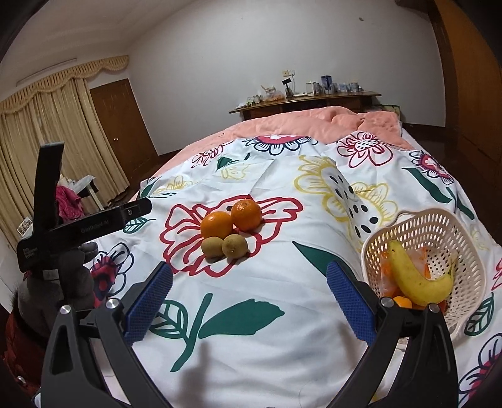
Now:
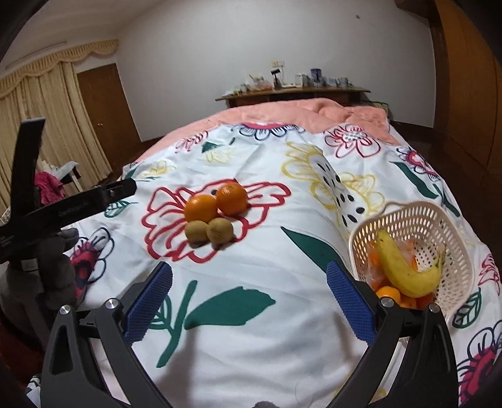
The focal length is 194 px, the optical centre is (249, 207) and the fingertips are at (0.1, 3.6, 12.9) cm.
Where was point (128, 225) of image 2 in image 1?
[147, 241]
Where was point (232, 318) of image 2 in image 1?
[243, 328]
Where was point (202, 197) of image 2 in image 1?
[218, 214]
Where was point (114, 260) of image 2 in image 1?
[134, 274]
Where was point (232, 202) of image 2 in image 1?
[246, 218]
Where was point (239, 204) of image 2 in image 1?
[253, 220]
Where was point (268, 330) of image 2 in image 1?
[277, 339]
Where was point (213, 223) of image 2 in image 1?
[228, 239]
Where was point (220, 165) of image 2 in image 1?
[234, 181]
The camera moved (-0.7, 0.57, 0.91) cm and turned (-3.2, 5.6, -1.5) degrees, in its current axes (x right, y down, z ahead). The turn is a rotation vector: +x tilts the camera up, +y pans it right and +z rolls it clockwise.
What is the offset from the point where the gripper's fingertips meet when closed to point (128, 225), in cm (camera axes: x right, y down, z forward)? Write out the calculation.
In image 1: (147, 241)
Lens distortion: too large to triangulate
Depth by eye ≈ 24.6 cm
Right of the camera ≈ -17.9 cm
Down from the camera ≈ 2.6 cm
From the fingertips = (right, down, depth) − fingertips = (-17.9, 2.6, 24.6) − (0.1, 3.6, 12.9) = (-18.0, -1.0, 11.7) cm
Between the fingers? no
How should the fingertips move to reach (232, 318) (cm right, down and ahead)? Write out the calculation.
In image 1: (243, 328)
Lens distortion: too large to triangulate
Depth by eye ≈ 12.3 cm
Right of the camera ≈ -1.2 cm
Down from the camera ≈ 8.0 cm
From the fingertips = (right, down, depth) − fingertips = (-1.2, 8.0, 12.3) − (0.1, 3.6, 12.9) = (-1.3, 4.4, -0.6) cm
Between the fingers? no
